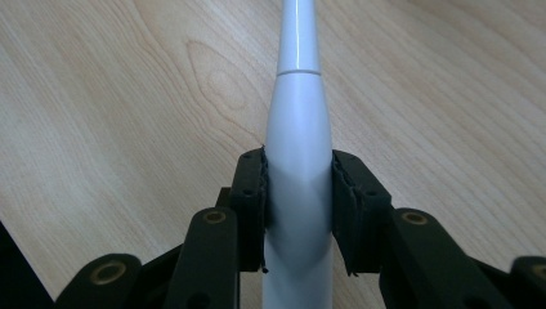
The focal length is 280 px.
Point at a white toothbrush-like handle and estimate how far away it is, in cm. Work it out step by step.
Position in the image: (298, 121)
Opposite edges: (265, 154), (331, 154)
Apparent size = 331 - 265 = 66 px
Real size: about 2.2 cm
Distance = focal length * real size / apparent size = 280 * 2.2 / 66 = 9.3 cm
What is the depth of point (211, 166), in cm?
13.6
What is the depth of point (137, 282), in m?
0.06
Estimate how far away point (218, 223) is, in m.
0.07
